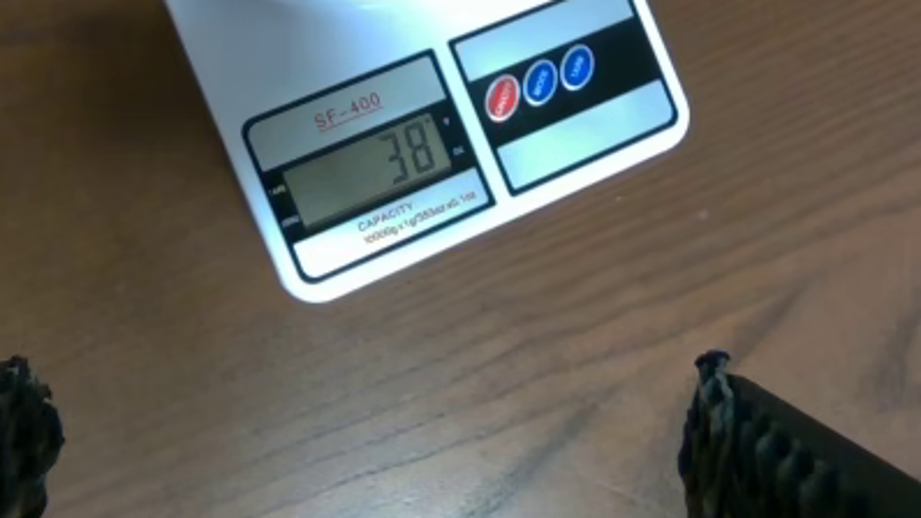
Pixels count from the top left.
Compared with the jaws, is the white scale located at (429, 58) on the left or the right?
Right

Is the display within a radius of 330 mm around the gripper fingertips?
Yes

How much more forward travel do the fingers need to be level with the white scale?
Roughly 164 mm

